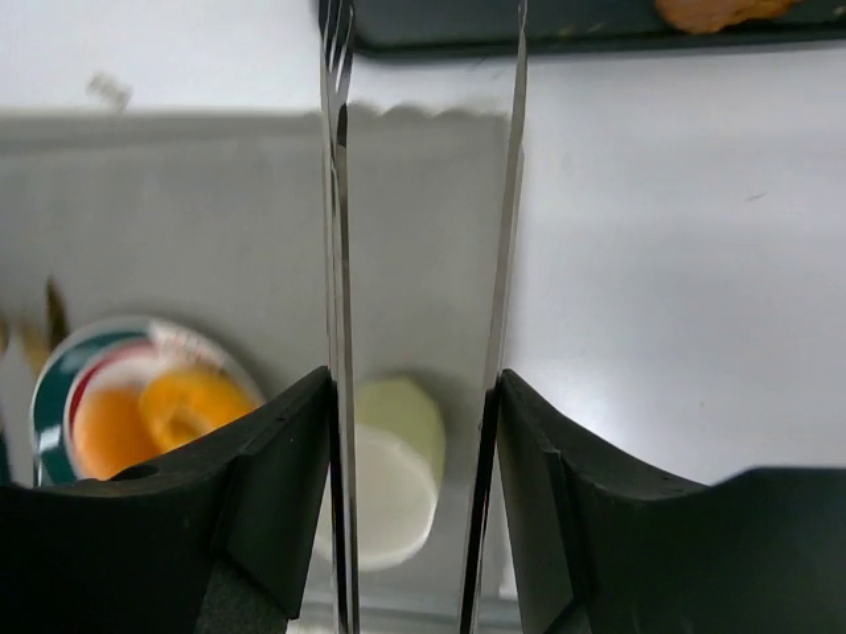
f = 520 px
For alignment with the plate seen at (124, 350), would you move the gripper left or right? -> left
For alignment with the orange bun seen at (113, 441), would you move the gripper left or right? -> left
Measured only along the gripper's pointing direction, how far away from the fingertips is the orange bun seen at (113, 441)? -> approx. 81 mm
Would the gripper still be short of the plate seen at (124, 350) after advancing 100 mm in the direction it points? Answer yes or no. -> yes
